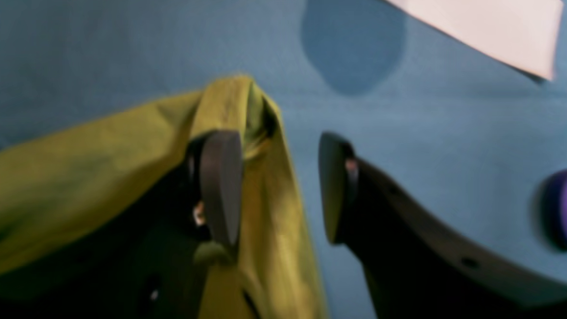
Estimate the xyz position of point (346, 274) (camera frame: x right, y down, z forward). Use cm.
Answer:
(3.7, 6.7, 15.3)

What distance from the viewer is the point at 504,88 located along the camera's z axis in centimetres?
17.5

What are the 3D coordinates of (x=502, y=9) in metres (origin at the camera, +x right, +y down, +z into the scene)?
(0.149, -0.102, 0.181)

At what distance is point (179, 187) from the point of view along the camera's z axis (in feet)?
0.254

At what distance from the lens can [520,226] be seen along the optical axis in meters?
0.165

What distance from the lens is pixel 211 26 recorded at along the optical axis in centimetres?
16.3

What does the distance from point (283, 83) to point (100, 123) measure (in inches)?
4.14

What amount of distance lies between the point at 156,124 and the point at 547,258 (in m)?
0.249

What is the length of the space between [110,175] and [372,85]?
157 mm

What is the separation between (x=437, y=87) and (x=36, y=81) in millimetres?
244

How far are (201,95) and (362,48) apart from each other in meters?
0.105

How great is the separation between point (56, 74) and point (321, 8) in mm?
166

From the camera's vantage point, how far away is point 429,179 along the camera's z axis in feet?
0.537

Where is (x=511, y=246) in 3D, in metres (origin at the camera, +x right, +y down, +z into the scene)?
(0.141, 0.054, 0.163)

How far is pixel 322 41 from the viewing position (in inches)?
6.59

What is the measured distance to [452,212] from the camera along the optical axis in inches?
6.40

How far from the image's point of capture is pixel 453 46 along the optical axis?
17.5 centimetres

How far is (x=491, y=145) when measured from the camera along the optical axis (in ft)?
0.557
